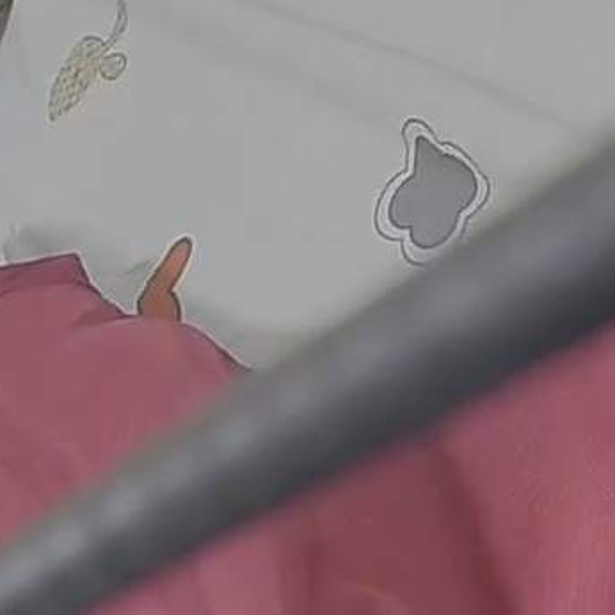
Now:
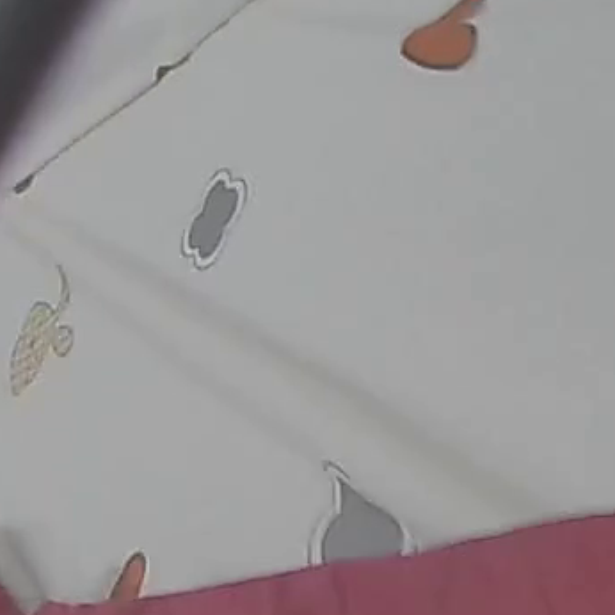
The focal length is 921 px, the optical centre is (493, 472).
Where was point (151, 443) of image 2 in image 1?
[210, 138]
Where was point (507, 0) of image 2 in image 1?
out of view
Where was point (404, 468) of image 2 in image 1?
[486, 127]
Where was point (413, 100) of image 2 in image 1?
out of view
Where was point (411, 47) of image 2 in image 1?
out of view
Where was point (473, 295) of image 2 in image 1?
out of view
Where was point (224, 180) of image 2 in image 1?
out of view
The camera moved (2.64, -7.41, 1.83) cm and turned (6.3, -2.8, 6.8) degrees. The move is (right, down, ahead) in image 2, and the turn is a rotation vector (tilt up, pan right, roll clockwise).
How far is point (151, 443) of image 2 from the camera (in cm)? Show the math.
Match in image 1: (210, 138)
Lens distortion: too large to triangulate
Depth by eye ≈ 37.2 cm
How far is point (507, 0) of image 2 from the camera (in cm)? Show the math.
Match in image 1: out of view, so can't triangulate
Depth by eye ≈ 28.7 cm
